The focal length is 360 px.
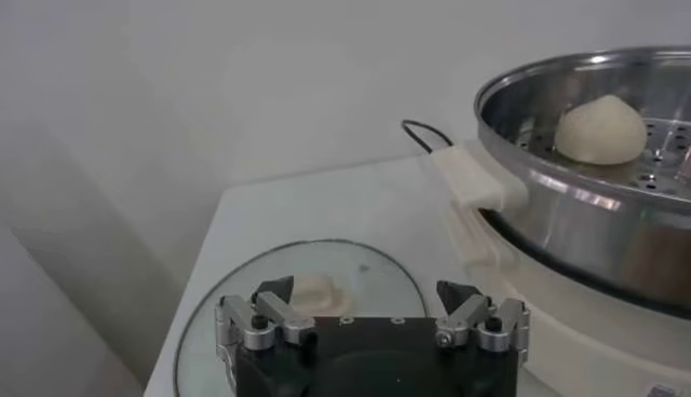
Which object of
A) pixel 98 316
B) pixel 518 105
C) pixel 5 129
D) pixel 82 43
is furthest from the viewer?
pixel 98 316

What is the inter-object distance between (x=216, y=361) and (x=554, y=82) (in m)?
0.455

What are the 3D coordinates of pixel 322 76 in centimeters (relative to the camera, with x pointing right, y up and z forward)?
(-4.1, 20.5, 58.6)

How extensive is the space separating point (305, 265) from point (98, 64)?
44.8cm

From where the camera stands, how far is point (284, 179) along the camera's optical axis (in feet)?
2.201

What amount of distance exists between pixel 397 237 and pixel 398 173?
17.5 cm

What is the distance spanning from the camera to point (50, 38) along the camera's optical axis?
0.518m

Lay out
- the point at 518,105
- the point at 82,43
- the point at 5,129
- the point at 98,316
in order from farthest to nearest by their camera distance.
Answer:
the point at 98,316, the point at 5,129, the point at 82,43, the point at 518,105

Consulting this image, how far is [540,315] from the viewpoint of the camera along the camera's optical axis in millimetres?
275

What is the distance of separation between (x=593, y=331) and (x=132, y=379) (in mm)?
866

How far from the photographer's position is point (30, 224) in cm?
67.4

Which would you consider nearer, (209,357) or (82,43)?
(209,357)

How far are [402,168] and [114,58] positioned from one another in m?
0.495

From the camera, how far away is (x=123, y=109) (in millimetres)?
581

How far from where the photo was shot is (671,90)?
1.142ft

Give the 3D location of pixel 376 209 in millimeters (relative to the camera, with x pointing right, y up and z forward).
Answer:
(45, -15, 555)

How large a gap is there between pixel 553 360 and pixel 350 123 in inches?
18.50

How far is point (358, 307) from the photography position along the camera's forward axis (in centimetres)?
40.3

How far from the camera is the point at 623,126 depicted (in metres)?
0.312

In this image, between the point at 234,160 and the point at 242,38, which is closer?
the point at 242,38

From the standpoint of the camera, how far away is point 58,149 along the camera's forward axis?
60.5cm

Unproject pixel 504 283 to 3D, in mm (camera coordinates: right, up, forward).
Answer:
(134, -71, 302)
